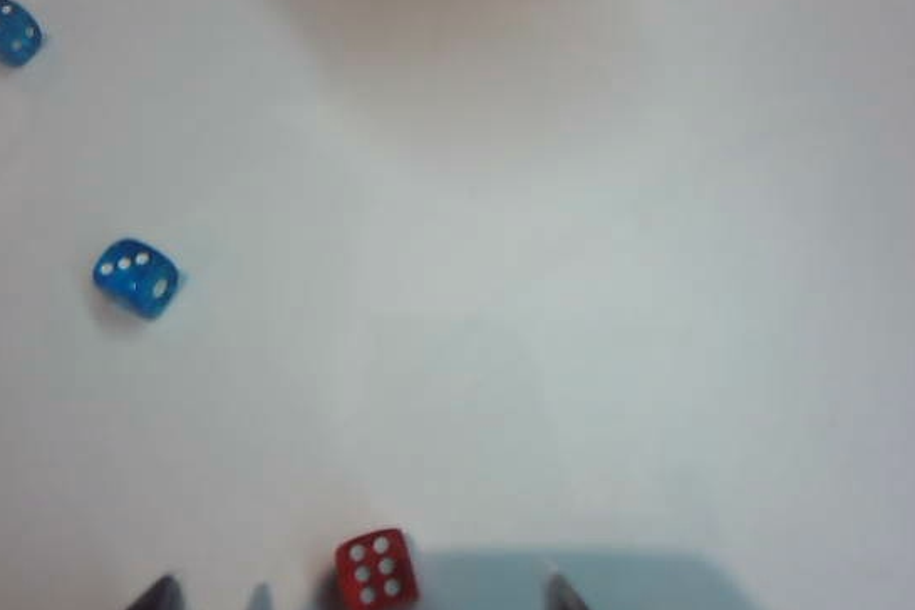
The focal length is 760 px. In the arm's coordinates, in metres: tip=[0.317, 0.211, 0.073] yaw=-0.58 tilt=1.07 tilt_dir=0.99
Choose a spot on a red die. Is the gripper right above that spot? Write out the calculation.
Red die: pixel (374, 565)
Going straight down, the gripper lands at: (376, 603)
Offset right in the image: about 0.000 m
Offset up in the image: about 0.006 m
Image right, in the arm's axes = (cos(yaw), sin(yaw)) = (cos(-0.58), sin(-0.58)) = (0.836, -0.548)
Image up, in the arm's axes = (-sin(yaw), cos(yaw)) = (0.548, 0.836)
Move = offset right * image right + offset up * image up = 0.000 * (0.836, -0.548) + 0.006 * (0.548, 0.836) = (0.003, 0.005) m
Goal = tip + move = (0.317, 0.211) + (0.003, 0.005) = (0.320, 0.216) m
Distance to move = sqrt(0.003^2 + 0.005^2) = 0.006 m
Lined up (within 0.02 m)? 0.006 < 0.02, so yes
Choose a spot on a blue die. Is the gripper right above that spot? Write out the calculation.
Blue die: pixel (134, 275)
Going straight down, the gripper lands at: (376, 603)
Offset right in the image: about -0.051 m
Offset up in the image: about 0.058 m
Image right, in the arm's axes = (cos(yaw), sin(yaw)) = (cos(-0.58), sin(-0.58)) = (0.836, -0.548)
Image up, in the arm's axes = (-sin(yaw), cos(yaw)) = (0.548, 0.836)
Move = offset right * image right + offset up * image up = -0.051 * (0.836, -0.548) + 0.058 * (0.548, 0.836) = (-0.011, 0.076) m
Goal = tip + move = (0.317, 0.211) + (-0.011, 0.076) = (0.306, 0.287) m
Distance to move = sqrt((-0.011)^2 + 0.076^2) = 0.077 m
Lined up (within 0.02 m)? 0.077 >= 0.02, so no
